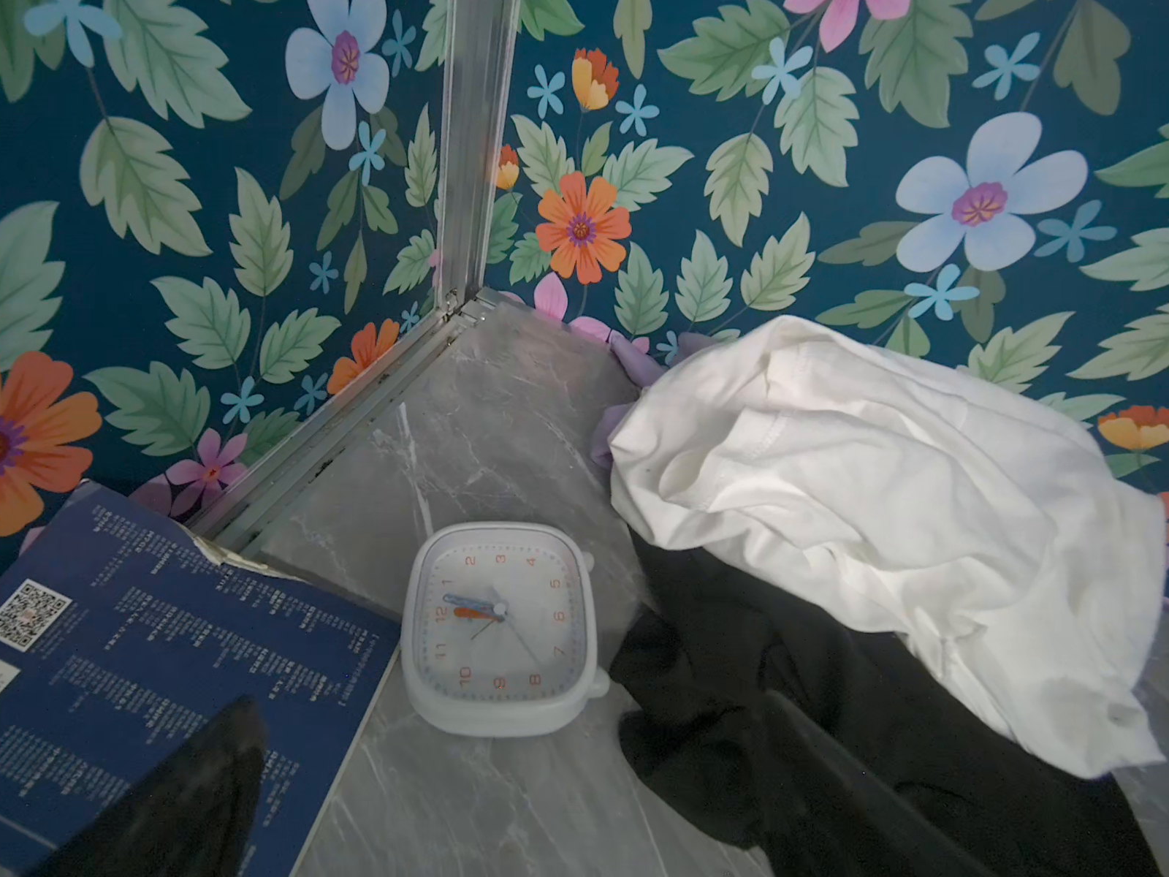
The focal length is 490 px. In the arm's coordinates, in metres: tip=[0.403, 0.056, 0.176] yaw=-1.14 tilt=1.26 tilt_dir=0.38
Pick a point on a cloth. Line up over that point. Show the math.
Cloth: pixel (882, 790)
Going straight down, the gripper lands at: (440, 860)
Gap right in the picture ≈ 0.046 m
Gap up in the picture ≈ -0.016 m (measured parallel to the ground, though from here the point appears above the landing spot)
Picture right, in the arm's axes = (cos(yaw), sin(yaw)) = (cos(-1.14), sin(-1.14)) = (0.418, -0.909)
Picture up, in the arm's axes = (-sin(yaw), cos(yaw)) = (0.909, 0.418)
Move = gap right × picture right + gap up × picture up = 0.046 × (0.418, -0.909) + (-0.016) × (0.909, 0.418) = (0.005, -0.049) m
New position = tip + move = (0.403, 0.056) + (0.005, -0.049) = (0.408, 0.007) m
Distance to move = √(0.005² + (-0.049)²) = 0.049 m
Lined up to begin with (within 0.02 m)? 0.049 ≥ 0.02, so no
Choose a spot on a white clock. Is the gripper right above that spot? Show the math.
White clock: pixel (503, 674)
Going straight down, the gripper lands at: (440, 860)
Gap right in the picture ≈ 0.019 m
Gap up in the picture ≈ 0.058 m
Picture right, in the arm's axes = (cos(yaw), sin(yaw)) = (cos(-1.14), sin(-1.14)) = (0.418, -0.909)
Picture up, in the arm's axes = (-sin(yaw), cos(yaw)) = (0.909, 0.418)
Move = gap right × picture right + gap up × picture up = 0.019 × (0.418, -0.909) + 0.058 × (0.909, 0.418) = (0.061, 0.007) m
New position = tip + move = (0.403, 0.056) + (0.061, 0.007) = (0.464, 0.063) m
Distance to move = √(0.061² + 0.007²) = 0.061 m
Lined up (within 0.02 m)? 0.061 ≥ 0.02, so no
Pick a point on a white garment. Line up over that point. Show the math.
White garment: pixel (901, 491)
Going straight down, the gripper lands at: (440, 860)
Gap right in the picture ≈ 0.200 m
Gap up in the picture ≈ 0.118 m
Picture right, in the arm's axes = (cos(yaw), sin(yaw)) = (cos(-1.14), sin(-1.14)) = (0.418, -0.909)
Picture up, in the arm's axes = (-sin(yaw), cos(yaw)) = (0.909, 0.418)
Move = gap right × picture right + gap up × picture up = 0.200 × (0.418, -0.909) + 0.118 × (0.909, 0.418) = (0.191, -0.132) m
New position = tip + move = (0.403, 0.056) + (0.191, -0.132) = (0.594, -0.076) m
Distance to move = √(0.191² + (-0.132)²) = 0.232 m
Lined up to begin with (within 0.02 m)? 0.232 ≥ 0.02, so no
